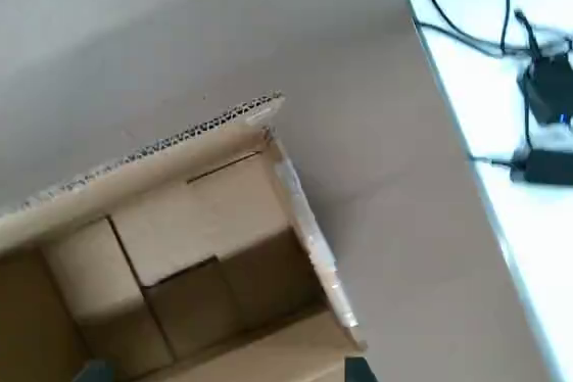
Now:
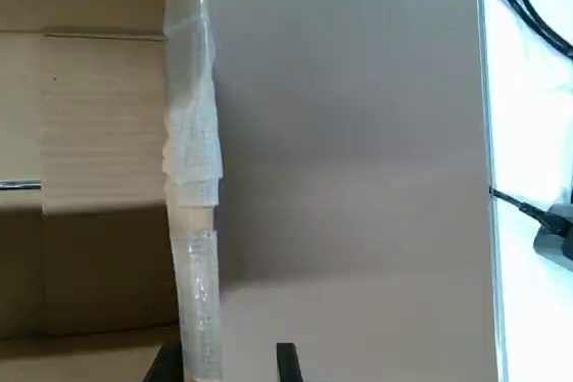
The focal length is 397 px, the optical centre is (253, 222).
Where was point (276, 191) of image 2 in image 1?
[338, 210]
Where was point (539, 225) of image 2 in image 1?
[509, 166]
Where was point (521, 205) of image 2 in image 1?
[492, 161]
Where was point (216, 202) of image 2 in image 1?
[335, 268]
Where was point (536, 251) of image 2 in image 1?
[512, 183]
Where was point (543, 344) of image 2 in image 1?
[534, 238]
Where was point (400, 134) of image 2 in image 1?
[400, 147]
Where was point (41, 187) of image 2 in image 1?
[218, 257]
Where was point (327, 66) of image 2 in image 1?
[342, 127]
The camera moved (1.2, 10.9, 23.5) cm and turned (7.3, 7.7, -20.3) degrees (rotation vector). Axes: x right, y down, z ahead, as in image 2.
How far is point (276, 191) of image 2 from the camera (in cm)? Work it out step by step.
In image 1: (338, 210)
Lens distortion: small
Without the rotation = (338, 210) rotated by (-7.3, -7.7, 20.3) degrees = (275, 280)
Disparity in y = 280 - 191 = 89 px
Pixels from centre = 280 - 222 = 58 px
Depth = (focal length * move down - pixels from centre * move ahead) / disparity = (397 * 10.9 - 58 * 23.5) / 89 = (4327.3 - 1363) / 89 = 2964.3 / 89 = 33.3 cm
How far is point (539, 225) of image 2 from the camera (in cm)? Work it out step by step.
In image 1: (509, 166)
Lens distortion: small
Without the rotation = (509, 166) rotated by (-7.3, -7.7, 20.3) degrees = (435, 295)
Disparity in x = 435 - 539 = -104 px
Pixels from centre = 435 - 253 = 182 px
Depth = (focal length * move right - pixels from centre * move ahead) / disparity = (397 * 1.2 - 182 * 23.5) / (-104) = (476.4 - 4277) / (-104) = -3800.6 / (-104) = 36.5 cm
